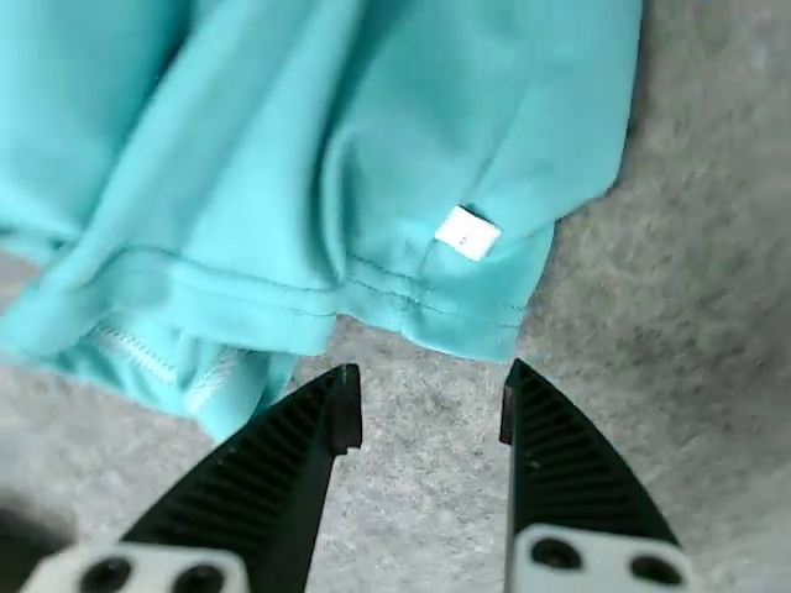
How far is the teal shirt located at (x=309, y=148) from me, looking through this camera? 14.4 centimeters
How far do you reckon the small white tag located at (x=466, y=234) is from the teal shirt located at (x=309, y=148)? 5.3 centimeters
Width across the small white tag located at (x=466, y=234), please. 1.6 centimeters
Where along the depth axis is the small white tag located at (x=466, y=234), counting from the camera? 16.6 centimeters
